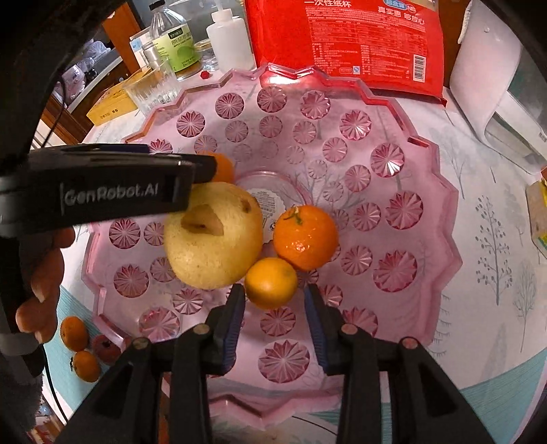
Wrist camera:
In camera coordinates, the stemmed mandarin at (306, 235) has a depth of 12.7cm.
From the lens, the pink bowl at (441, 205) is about 9.8cm away.
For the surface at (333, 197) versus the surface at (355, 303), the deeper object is the surface at (333, 197).
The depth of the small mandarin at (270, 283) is 10.6cm.
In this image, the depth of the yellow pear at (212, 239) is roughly 11.9cm.
